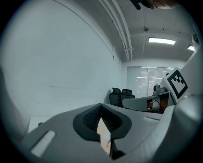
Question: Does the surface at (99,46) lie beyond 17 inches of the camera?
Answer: yes

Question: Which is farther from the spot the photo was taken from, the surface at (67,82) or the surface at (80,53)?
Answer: the surface at (80,53)

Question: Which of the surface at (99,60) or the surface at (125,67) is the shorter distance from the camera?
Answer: the surface at (99,60)

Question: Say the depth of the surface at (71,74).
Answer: ~19.1 inches

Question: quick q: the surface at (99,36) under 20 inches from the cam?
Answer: no

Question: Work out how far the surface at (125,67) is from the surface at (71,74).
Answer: ~105.5 inches

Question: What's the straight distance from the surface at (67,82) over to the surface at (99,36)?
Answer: ~42.8 inches

